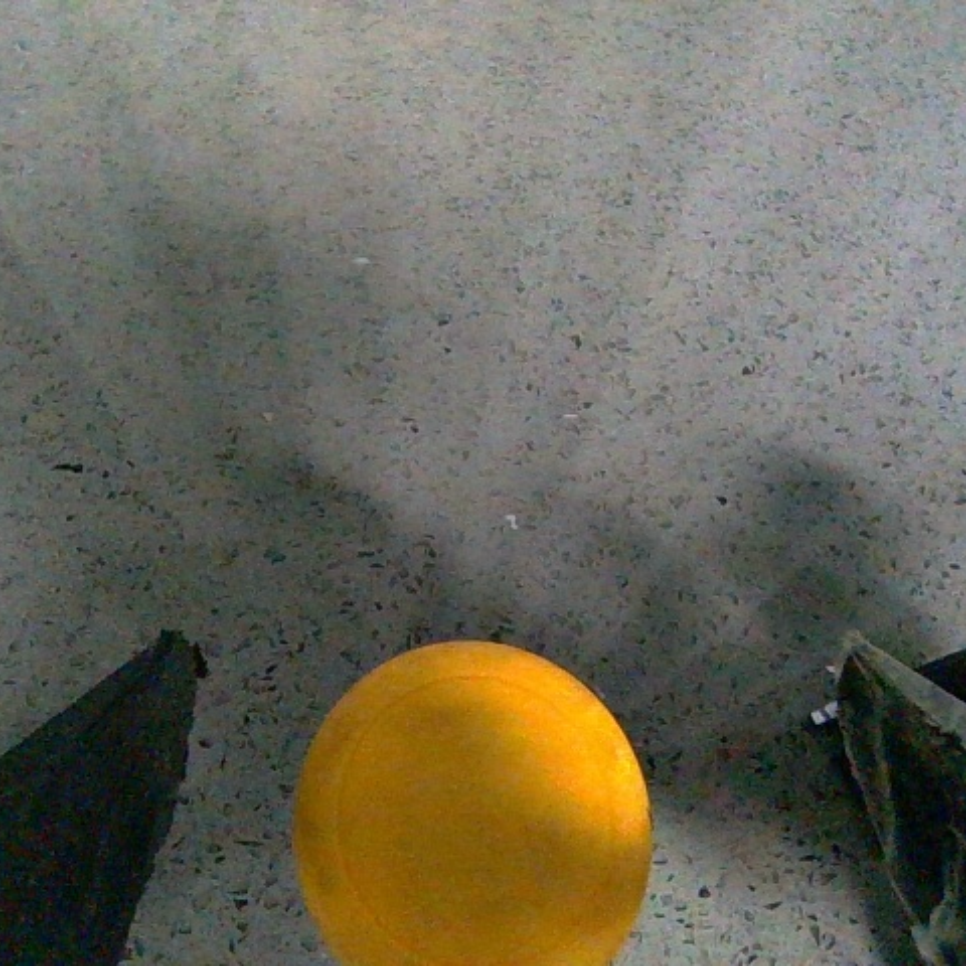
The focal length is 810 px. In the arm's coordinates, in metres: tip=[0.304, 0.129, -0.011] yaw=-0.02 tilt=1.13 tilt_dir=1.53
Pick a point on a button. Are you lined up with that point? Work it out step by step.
Button: pixel (471, 801)
Going straight down, the gripper lands at: (508, 663)
Gap right in the image ≈ -0.007 m
Gap up in the image ≈ -0.020 m
Image right, in the arm's axes = (cos(yaw), sin(yaw)) = (cos(-0.02), sin(-0.02)) = (1.000, -0.020)
Image up, in the arm's axes = (-sin(yaw), cos(yaw)) = (0.020, 1.000)
Move = gap right × image right + gap up × image up = -0.007 × (1.000, -0.020) + (-0.020) × (0.020, 1.000) = (-0.007, -0.020) m
Target = tip + move = (0.304, 0.129) + (-0.007, -0.020) = (0.297, 0.109) m
Length of the move = √((-0.007)² + (-0.020)²) = 0.021 m
Lined up (within 0.02 m)? 0.021 ≥ 0.02, so no
